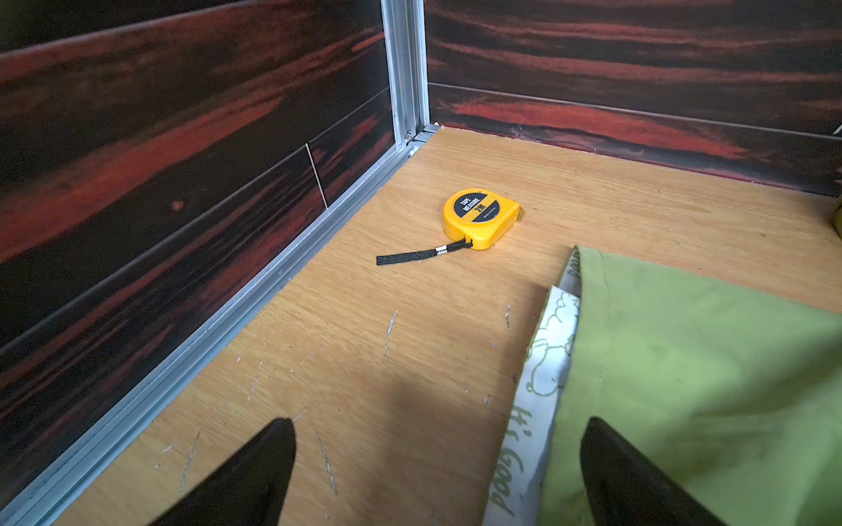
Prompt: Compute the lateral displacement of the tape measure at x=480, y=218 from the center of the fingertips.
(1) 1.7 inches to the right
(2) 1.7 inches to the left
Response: (1)

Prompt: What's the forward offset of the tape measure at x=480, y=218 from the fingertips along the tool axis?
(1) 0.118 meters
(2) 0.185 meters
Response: (2)

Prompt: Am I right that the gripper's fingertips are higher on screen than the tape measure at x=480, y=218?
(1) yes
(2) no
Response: (2)

